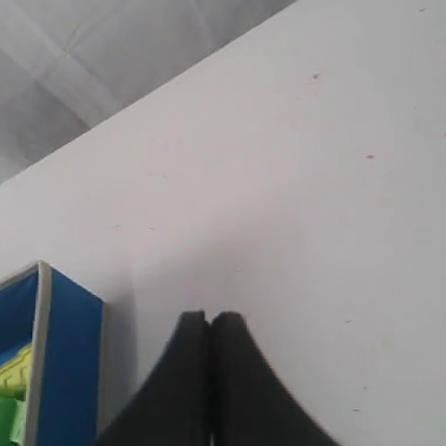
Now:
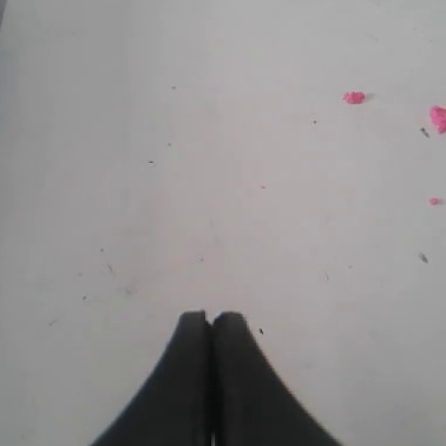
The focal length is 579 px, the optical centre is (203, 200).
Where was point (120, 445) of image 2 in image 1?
on the gripper
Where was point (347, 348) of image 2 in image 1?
out of view
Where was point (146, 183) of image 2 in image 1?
[369, 440]
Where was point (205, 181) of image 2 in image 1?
[420, 432]
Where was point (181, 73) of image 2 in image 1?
[352, 306]
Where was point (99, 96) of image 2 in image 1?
[291, 343]
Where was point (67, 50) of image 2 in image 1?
[244, 294]
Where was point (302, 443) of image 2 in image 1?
on the gripper
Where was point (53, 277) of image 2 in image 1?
out of view
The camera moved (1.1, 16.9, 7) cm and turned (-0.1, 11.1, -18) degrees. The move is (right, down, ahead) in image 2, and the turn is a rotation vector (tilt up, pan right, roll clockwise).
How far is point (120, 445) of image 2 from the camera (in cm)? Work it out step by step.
Same point in image 1: it moves with the camera, so can't triangulate
Depth by eye ≈ 7.2 cm
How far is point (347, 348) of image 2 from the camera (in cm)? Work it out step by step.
Same point in image 1: out of view, so can't triangulate
Depth by eye ≈ 22.4 cm
